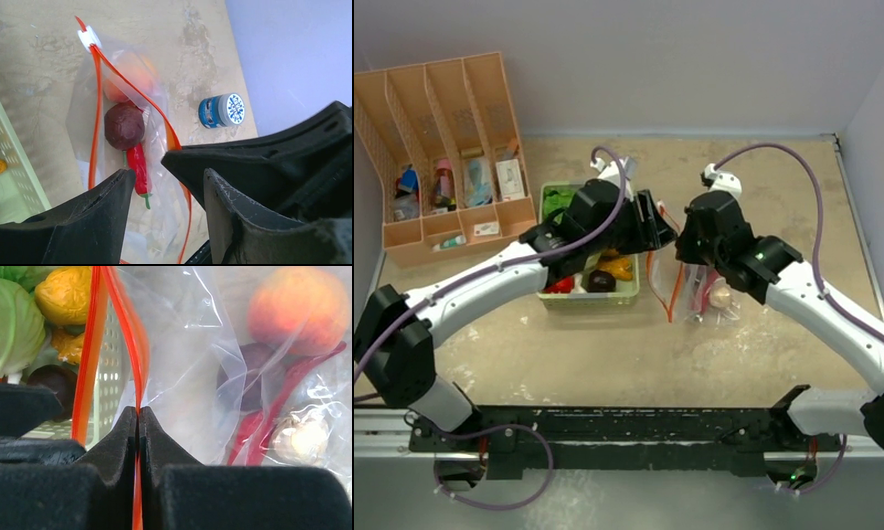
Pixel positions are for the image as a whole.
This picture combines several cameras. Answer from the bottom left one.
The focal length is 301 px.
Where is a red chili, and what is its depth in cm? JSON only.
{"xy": [284, 395], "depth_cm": 29.3}
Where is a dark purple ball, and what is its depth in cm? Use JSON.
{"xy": [255, 377], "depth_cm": 29.7}
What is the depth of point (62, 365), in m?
0.368
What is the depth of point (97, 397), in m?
0.274
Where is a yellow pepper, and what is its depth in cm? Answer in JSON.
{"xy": [63, 293], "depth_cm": 30.6}
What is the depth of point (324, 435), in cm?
28.7
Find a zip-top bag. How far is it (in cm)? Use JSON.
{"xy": [188, 328], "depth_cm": 32.5}
